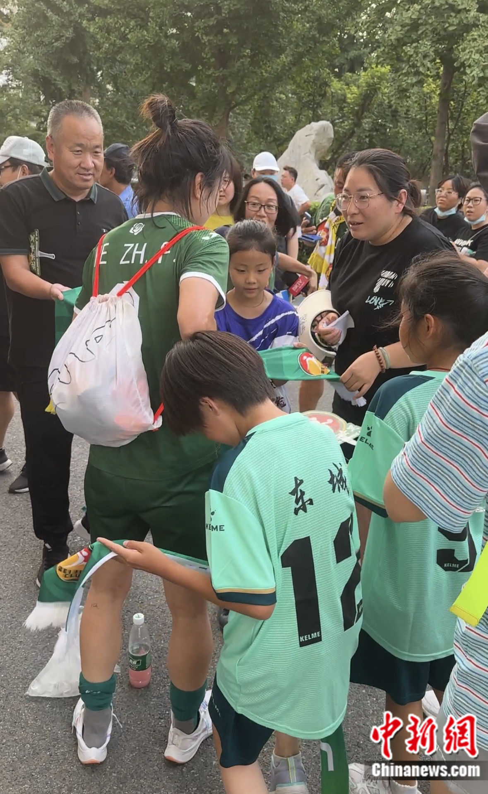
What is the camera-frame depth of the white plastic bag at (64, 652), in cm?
192.4
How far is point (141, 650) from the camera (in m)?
2.150
